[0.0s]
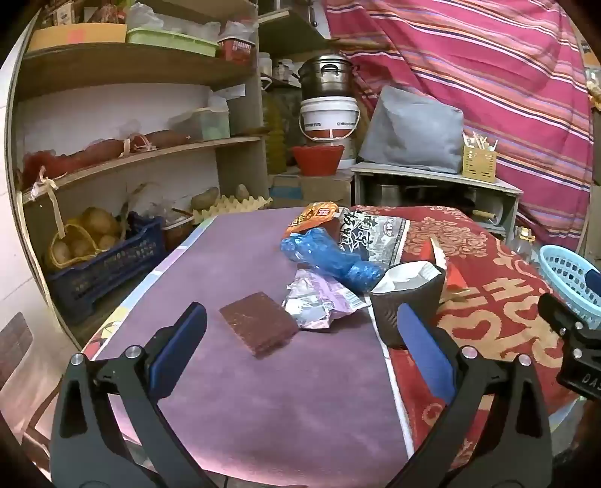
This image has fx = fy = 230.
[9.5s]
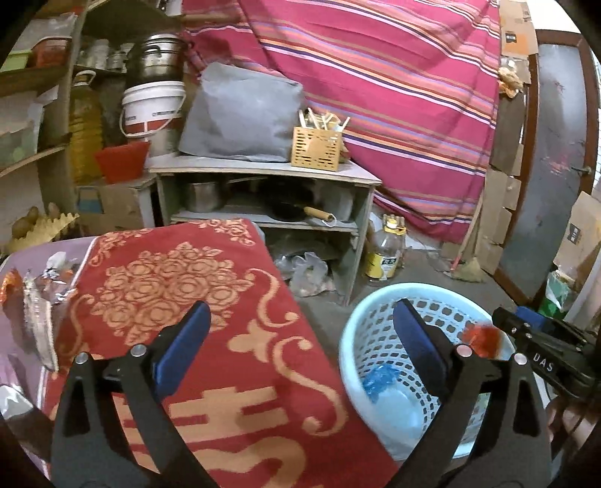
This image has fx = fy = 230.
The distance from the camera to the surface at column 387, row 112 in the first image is 33 inches.
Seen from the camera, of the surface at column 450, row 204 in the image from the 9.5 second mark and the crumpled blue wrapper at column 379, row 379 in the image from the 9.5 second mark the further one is the surface at column 450, row 204 in the image from the 9.5 second mark.
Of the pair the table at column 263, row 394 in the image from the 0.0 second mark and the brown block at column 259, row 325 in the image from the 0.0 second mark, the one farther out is the brown block.
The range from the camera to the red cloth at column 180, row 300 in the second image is 10 inches.
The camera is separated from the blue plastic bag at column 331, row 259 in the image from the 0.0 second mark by 10 inches.
